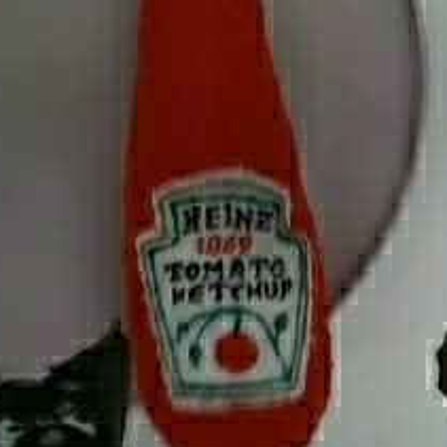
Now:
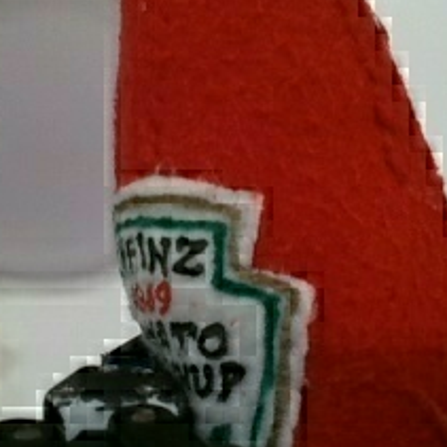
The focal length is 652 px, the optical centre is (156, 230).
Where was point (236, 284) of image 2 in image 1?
moved
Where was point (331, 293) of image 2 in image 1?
moved
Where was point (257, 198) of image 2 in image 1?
moved
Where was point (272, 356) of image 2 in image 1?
moved
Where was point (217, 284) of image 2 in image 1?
moved
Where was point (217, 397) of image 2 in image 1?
moved
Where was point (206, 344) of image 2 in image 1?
moved
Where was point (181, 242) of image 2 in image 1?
moved
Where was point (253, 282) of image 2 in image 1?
moved
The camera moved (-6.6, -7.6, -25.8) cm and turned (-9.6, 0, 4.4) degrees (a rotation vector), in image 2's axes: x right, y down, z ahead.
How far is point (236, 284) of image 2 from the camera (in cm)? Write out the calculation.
In image 1: it moved, so can't triangulate
Estimated depth ~ 12.9 cm
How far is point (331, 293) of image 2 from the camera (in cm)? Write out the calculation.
In image 1: it moved, so can't triangulate
Estimated depth ~ 13.0 cm
